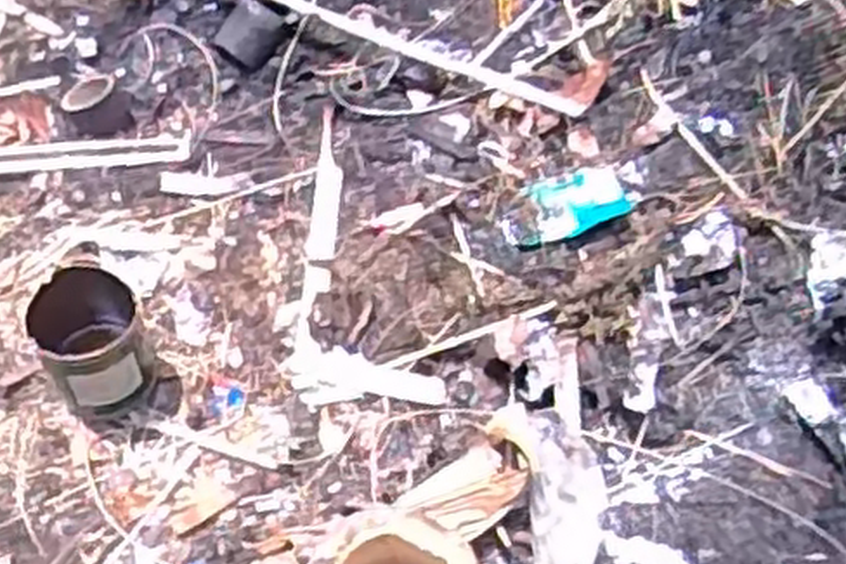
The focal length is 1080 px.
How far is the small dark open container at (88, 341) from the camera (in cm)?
101.5
